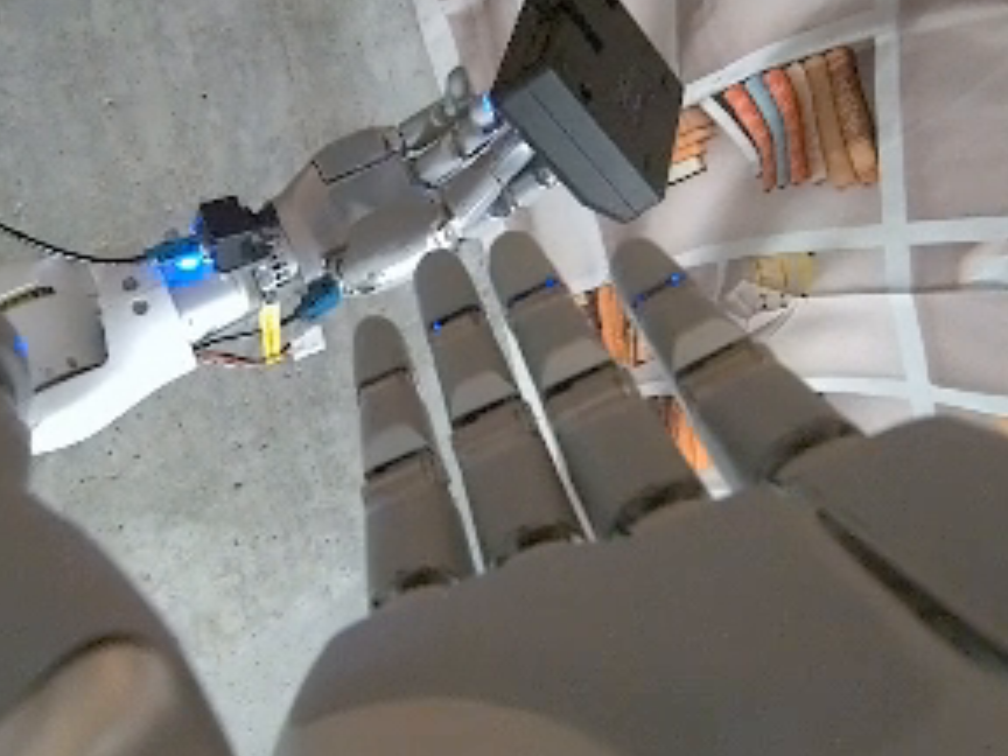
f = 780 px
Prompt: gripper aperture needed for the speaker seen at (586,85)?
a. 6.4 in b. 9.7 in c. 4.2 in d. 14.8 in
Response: c

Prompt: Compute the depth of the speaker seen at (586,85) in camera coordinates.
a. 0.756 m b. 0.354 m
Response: b

